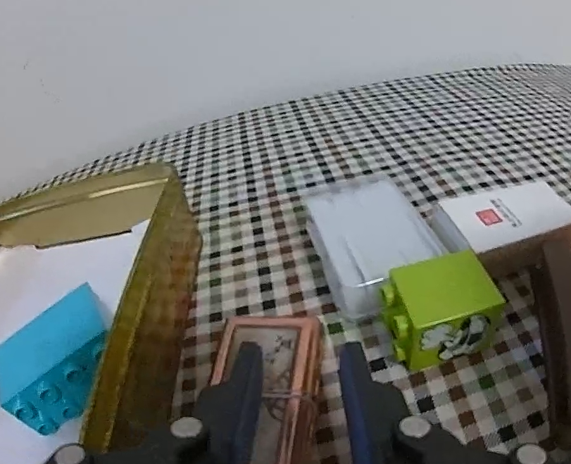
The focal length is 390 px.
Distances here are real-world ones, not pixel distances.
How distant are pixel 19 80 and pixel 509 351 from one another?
1.620 ft

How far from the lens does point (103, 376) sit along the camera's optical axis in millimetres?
120

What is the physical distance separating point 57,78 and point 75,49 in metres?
0.039

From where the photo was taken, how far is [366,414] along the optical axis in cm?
8.2

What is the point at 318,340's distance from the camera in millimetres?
145

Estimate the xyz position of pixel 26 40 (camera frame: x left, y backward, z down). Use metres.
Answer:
(0.279, -0.313, -0.211)

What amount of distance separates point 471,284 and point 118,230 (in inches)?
8.99

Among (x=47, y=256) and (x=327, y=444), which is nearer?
(x=327, y=444)

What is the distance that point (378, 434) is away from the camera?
0.247 feet

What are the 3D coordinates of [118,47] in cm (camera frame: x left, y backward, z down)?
(17.6, -35.0, -19.6)

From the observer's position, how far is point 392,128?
1.066 feet

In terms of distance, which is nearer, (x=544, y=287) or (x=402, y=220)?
(x=544, y=287)

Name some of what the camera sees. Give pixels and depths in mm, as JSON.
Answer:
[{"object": "cyan brick", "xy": [50, 362], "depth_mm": 141}, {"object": "green block", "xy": [443, 308], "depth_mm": 132}]

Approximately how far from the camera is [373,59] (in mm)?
411

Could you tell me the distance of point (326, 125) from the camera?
35.2 centimetres

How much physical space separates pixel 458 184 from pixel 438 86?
8.33 inches

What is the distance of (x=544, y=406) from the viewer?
0.390 ft

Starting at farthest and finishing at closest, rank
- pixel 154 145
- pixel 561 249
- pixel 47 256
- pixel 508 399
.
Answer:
pixel 154 145 → pixel 47 256 → pixel 561 249 → pixel 508 399
